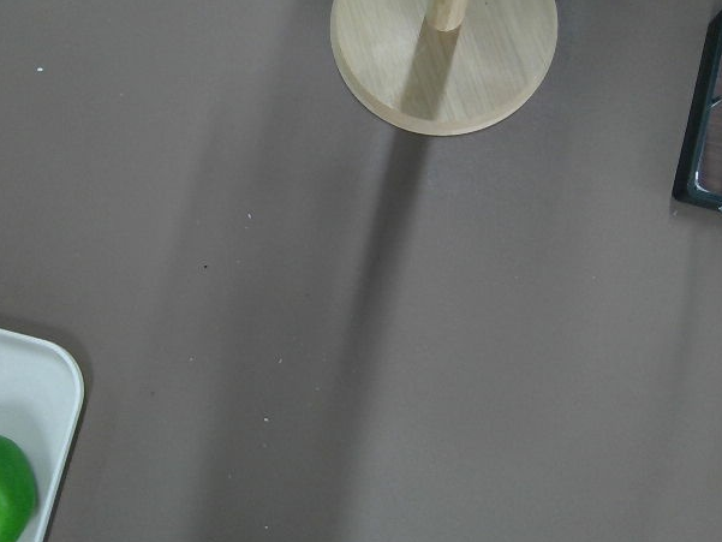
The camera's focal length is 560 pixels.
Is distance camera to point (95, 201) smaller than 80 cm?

Yes.

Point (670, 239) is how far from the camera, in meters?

0.35

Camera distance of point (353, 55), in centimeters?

36

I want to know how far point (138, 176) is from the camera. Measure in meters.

0.37

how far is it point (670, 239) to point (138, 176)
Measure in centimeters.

35

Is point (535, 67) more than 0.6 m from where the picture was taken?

No.

